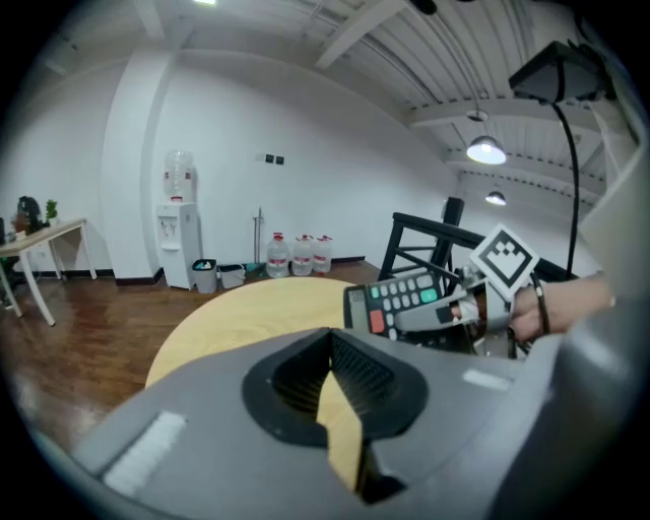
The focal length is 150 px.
How much farther into the scene does pixel (285, 132) lie than the calculator at (403, 301) (feet)? Tell me briefly.

4.0 feet.

How much farther into the scene does pixel (372, 258) lie than pixel (321, 207) (feet)? Tell me briefly.

2.8 feet.

How much farther into the scene does pixel (303, 182) lie than pixel (396, 270) (feet)? Tell me briefly.

2.3 feet.

How much farther into the scene does pixel (410, 248) lie than pixel (266, 312) (feet)? Tell me briefly.

2.5 feet.

From the calculator at (403, 301), how far is pixel (285, 132) (feet)? Tell me briefly.

Close to 6.4 feet.

How far apart, point to point, are pixel (321, 207) and pixel (396, 270) (feet)? Tell me briefly.

I get 4.3 feet.

